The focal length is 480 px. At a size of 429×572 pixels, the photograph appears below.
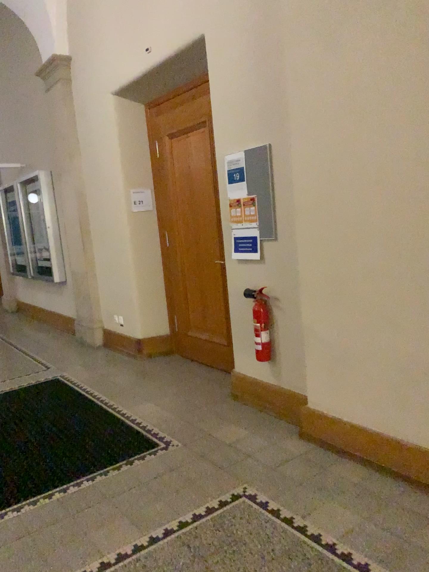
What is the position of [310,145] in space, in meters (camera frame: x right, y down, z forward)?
(0.53, -0.73, 2.60)

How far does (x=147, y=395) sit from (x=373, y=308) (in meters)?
2.15

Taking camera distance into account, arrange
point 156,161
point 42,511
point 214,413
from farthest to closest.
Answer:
point 156,161 → point 214,413 → point 42,511

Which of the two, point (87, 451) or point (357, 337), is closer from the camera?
point (357, 337)

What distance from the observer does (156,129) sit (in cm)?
475

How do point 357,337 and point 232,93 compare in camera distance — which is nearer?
point 357,337

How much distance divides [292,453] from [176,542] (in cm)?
94

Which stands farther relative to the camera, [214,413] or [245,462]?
[214,413]

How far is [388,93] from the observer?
2162 mm

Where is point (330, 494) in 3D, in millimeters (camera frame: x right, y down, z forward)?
(577, 1054, 2342)

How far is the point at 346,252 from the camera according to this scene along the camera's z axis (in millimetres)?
2504

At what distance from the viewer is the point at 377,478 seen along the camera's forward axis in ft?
8.00

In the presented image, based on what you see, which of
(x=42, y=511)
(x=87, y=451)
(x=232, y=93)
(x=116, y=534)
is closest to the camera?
(x=116, y=534)

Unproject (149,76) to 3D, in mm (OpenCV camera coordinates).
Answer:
(-550, -1757, 4102)

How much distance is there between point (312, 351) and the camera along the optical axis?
2779mm

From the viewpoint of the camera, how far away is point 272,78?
288 centimetres

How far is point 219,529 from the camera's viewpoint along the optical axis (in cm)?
214

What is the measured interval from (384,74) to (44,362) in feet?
13.8

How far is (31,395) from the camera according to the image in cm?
409

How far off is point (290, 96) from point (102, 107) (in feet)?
8.81

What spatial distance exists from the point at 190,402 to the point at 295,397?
932 millimetres

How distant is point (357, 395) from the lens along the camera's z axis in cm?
258

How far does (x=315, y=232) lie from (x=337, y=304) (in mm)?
414
